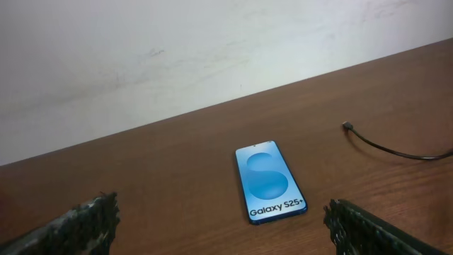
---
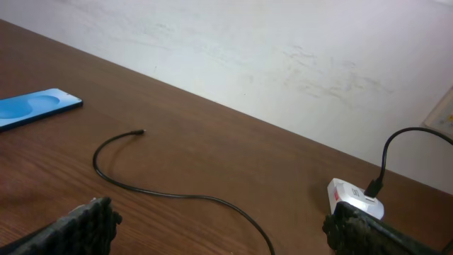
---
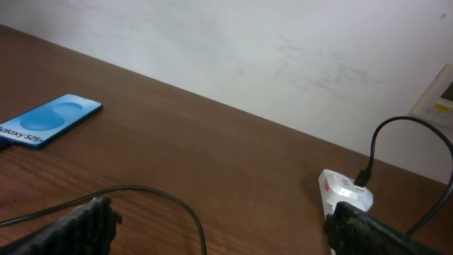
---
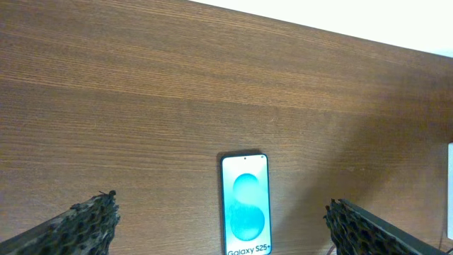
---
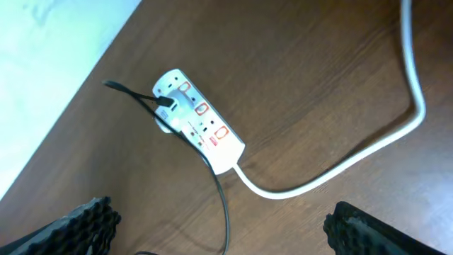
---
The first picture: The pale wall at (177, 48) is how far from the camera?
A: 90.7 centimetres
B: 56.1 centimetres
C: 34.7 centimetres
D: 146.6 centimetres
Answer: B
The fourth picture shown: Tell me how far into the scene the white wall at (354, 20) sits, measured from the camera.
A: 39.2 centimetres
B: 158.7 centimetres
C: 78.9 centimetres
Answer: A
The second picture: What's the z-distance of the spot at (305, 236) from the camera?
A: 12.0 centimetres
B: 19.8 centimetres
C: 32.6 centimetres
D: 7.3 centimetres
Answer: C
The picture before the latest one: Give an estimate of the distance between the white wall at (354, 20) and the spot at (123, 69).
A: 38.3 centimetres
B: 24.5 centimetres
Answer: A
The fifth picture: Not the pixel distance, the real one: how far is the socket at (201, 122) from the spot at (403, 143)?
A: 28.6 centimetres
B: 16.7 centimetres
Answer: A
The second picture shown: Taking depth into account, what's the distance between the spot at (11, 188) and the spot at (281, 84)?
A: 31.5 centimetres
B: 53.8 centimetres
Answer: B
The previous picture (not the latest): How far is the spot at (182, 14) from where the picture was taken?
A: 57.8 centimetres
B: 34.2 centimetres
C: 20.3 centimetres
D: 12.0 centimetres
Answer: B
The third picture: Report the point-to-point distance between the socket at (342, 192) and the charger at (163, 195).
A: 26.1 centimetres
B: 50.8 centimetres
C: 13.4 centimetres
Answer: A
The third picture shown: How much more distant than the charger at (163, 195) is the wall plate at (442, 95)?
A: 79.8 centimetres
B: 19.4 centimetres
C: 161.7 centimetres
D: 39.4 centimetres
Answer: B
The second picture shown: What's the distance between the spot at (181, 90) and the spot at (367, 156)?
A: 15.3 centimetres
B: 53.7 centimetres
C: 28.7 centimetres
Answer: B
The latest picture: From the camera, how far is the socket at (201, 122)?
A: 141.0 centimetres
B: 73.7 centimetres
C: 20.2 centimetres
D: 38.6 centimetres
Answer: D
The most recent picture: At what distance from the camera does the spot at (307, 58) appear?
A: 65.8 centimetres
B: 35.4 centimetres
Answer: B
